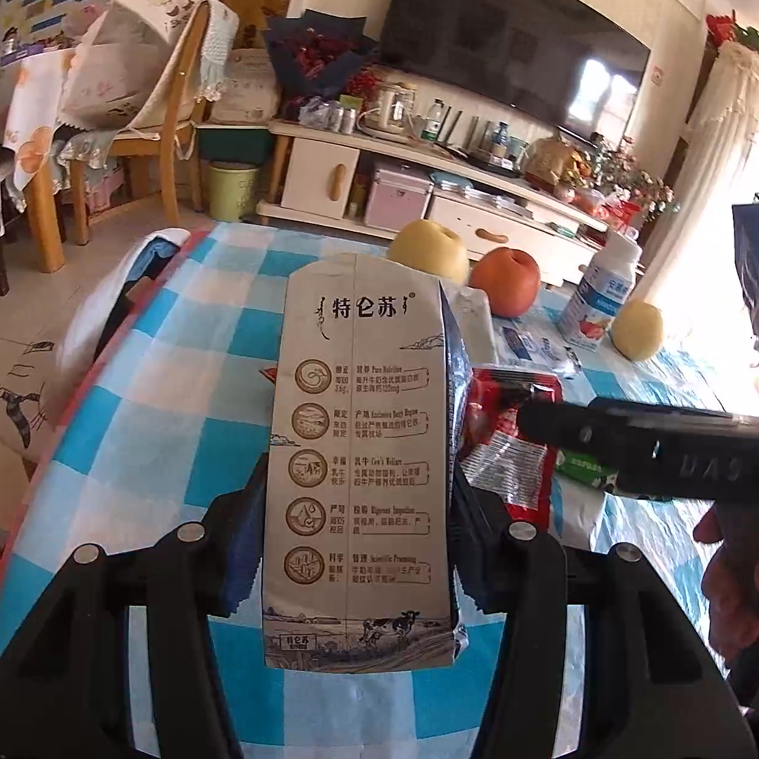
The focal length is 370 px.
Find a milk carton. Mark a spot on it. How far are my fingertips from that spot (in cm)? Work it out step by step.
Where the fingertips would meet: pixel (355, 462), depth ≈ 13.1 cm
Milk carton: pixel (359, 455), depth ≈ 9.8 cm
Forward = object depth - fingertip depth = 9.8 - 13.1 = -3.3 cm
Right of the fingertips ≈ 0.1 cm
Down from the fingertips ≈ -1.1 cm
Total distance = sqrt(forward^2 + right^2 + down^2) = sqrt((-3.3)^2 + 0.1^2 + (-1.1)^2) = 3.5 cm
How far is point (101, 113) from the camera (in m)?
0.83
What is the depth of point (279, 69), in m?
1.03
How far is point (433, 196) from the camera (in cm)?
129.4
